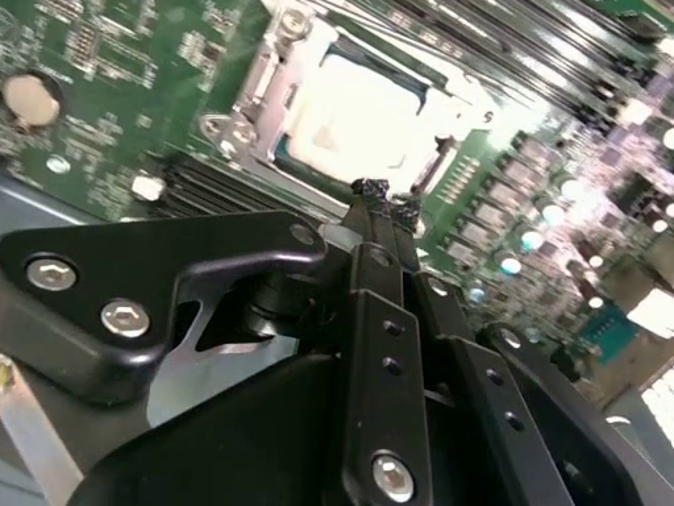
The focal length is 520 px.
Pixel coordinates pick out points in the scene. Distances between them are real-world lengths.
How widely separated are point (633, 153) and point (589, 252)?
4.4cm

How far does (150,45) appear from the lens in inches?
7.69

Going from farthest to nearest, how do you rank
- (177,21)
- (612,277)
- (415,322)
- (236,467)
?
(612,277), (177,21), (415,322), (236,467)

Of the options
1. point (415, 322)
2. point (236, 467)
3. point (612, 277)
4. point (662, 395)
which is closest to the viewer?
point (236, 467)

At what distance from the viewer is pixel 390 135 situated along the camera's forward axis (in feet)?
0.660

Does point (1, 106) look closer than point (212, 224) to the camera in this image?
No

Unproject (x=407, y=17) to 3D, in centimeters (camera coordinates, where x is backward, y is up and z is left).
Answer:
(-18.6, 8.4, -2.5)

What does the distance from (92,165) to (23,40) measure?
5.2 centimetres

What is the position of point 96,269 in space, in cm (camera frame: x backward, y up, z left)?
(-7.7, -0.2, 3.5)

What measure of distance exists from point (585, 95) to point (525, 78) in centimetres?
2.3

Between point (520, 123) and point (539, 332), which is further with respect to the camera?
point (539, 332)

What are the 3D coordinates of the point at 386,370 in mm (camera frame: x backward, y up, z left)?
(-80, -18, -8)

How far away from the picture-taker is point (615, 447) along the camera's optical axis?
0.307ft

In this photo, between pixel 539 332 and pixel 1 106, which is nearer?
pixel 1 106

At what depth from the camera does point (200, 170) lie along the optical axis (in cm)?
21.6

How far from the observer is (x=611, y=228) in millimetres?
226

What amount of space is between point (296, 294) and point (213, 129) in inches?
4.86

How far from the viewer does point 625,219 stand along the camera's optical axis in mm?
224

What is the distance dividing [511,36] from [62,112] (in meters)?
0.174

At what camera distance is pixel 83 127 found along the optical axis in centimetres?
21.2

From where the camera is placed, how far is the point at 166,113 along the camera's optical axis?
208 millimetres

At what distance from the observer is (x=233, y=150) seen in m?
0.211

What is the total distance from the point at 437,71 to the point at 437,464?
15.5 cm
